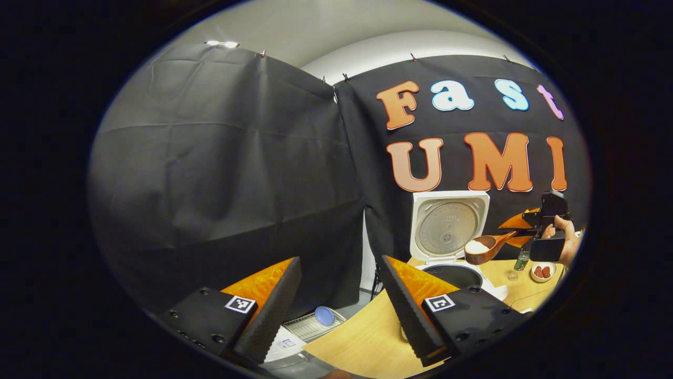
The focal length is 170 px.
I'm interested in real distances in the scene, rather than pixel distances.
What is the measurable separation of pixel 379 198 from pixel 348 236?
34.6 centimetres

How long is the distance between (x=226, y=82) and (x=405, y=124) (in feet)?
3.071

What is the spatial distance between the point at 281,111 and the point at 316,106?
0.358 meters

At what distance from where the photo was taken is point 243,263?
435 mm

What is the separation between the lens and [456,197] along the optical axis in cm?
36.6

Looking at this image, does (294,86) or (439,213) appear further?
(294,86)

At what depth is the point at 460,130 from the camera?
0.621 metres

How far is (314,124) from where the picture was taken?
34.05 inches

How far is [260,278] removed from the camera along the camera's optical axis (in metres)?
0.098

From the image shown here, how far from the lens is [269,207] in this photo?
1.768ft

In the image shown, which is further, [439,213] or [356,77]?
[356,77]

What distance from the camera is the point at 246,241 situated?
44.9 centimetres

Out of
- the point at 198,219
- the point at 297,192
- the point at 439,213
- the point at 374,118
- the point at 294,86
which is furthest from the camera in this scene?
the point at 374,118

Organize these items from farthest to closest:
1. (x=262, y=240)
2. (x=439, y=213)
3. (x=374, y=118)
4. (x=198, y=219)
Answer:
1. (x=374, y=118)
2. (x=262, y=240)
3. (x=439, y=213)
4. (x=198, y=219)

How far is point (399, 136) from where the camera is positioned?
0.896m

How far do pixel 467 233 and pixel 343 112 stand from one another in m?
1.171

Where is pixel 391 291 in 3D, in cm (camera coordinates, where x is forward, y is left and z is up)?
(10.0, -4.1, -8.5)

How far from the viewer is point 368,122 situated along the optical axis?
1.066 m

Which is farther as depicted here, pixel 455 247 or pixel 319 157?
pixel 319 157

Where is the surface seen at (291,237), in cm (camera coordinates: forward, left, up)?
(61.3, 17.5, -20.3)

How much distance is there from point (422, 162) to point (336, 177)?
1.613ft

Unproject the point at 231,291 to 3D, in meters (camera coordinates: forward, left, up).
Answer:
(0.073, 0.067, -0.072)

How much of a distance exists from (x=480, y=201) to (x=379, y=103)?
3.065ft
